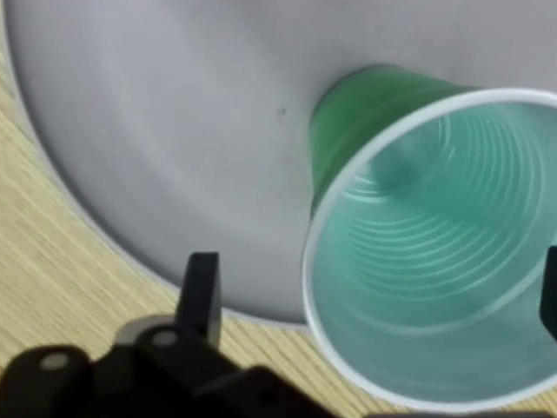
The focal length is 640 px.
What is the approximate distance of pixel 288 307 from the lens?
0.927 feet

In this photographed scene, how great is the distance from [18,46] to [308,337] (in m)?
0.172

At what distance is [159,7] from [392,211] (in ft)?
0.406

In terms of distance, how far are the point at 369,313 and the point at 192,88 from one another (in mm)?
114

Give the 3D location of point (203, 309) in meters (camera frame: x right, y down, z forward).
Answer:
(-0.015, 0.021, 0.129)

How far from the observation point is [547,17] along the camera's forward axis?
0.255 metres

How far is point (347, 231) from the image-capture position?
25.9 cm

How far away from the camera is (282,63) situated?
0.252 metres

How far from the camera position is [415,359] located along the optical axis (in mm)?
188

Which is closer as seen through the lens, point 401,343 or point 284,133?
point 401,343

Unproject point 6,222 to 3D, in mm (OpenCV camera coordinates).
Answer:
(-113, 5, 263)

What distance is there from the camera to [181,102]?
0.833 ft

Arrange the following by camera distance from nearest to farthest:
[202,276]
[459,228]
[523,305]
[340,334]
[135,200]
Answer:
[202,276], [340,334], [523,305], [459,228], [135,200]

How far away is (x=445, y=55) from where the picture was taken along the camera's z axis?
0.257 m

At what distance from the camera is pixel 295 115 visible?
0.853ft

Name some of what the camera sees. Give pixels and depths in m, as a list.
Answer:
- green cup (449, 221): 0.246 m

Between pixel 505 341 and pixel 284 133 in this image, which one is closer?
pixel 505 341
